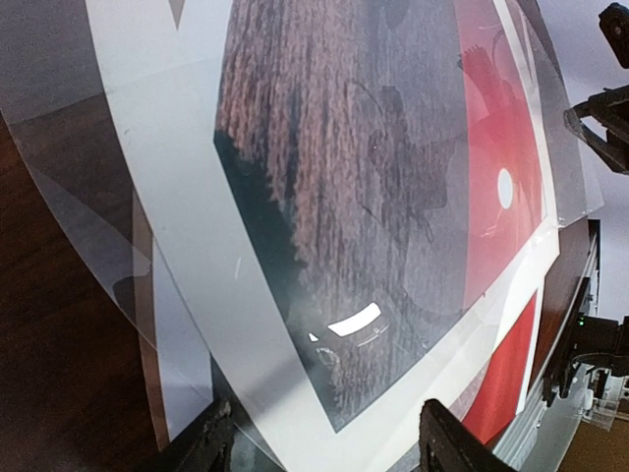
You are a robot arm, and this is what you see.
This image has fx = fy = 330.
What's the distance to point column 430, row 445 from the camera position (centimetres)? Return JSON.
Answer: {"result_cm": 8.0}
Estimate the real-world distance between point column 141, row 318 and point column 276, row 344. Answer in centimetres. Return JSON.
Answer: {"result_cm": 4.5}
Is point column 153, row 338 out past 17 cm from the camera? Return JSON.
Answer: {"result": false}
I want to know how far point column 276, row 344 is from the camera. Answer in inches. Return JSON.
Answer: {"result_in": 4.1}
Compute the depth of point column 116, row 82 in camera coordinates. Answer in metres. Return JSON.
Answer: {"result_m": 0.072}
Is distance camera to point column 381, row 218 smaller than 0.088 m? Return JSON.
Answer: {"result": false}
